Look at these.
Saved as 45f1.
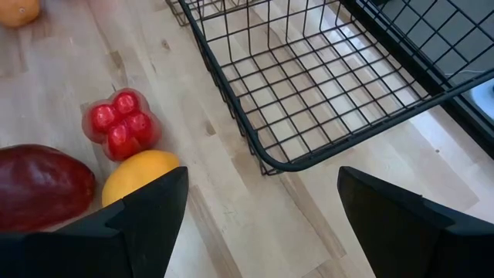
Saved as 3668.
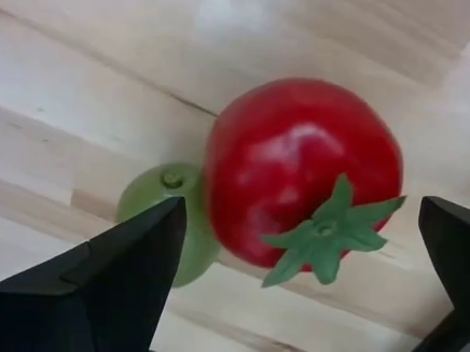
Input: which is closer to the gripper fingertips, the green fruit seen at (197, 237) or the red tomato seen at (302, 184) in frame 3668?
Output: red tomato
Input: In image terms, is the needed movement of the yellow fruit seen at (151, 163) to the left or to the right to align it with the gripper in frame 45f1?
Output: right
